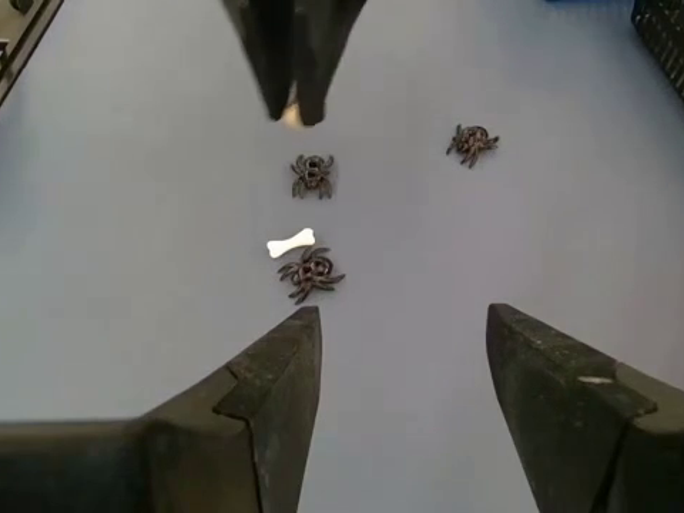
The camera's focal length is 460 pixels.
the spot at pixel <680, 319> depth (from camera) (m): 0.217
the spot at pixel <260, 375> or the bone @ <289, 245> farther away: bone @ <289, 245>
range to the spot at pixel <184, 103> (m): 0.299
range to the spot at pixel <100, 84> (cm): 31.2
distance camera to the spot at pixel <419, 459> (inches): 7.9
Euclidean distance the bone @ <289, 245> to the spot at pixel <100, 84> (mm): 183
